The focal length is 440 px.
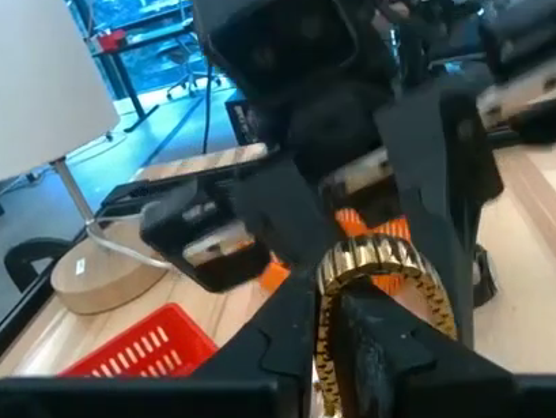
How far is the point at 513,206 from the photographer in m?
0.437

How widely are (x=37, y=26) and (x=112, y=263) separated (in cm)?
24.9

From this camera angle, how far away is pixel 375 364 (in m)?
0.068

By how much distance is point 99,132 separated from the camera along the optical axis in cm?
43.6

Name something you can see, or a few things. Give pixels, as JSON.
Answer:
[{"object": "band", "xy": [381, 260]}]

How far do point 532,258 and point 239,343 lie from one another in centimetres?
37.7

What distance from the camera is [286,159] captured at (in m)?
0.169

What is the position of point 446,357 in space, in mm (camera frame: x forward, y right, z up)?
(63, 24, -21)

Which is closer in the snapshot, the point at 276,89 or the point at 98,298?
the point at 276,89

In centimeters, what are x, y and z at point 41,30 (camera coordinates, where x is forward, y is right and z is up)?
(38.4, -20.7, 15.6)

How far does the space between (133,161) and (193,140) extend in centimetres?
52.0

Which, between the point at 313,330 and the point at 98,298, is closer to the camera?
the point at 313,330

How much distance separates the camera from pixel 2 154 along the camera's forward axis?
39.8cm

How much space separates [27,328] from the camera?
19.32 inches

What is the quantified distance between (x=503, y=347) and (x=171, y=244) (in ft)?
0.817

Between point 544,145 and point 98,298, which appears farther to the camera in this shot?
point 98,298

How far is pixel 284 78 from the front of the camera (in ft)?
0.529

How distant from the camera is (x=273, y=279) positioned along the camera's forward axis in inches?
15.78
